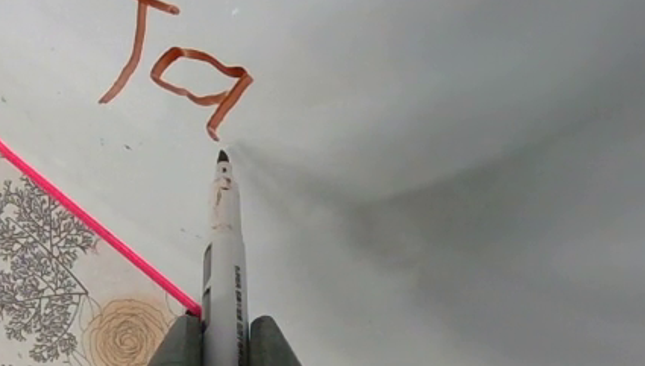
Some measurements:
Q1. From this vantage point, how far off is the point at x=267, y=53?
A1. Approx. 17.0 centimetres

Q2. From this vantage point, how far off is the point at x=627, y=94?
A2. Approx. 15.4 centimetres

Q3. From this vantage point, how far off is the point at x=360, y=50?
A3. Approx. 16.8 centimetres

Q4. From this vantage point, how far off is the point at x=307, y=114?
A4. Approx. 18.2 centimetres

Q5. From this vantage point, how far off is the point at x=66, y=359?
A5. Approx. 27.3 centimetres

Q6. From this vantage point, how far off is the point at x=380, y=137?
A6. Approx. 18.2 centimetres

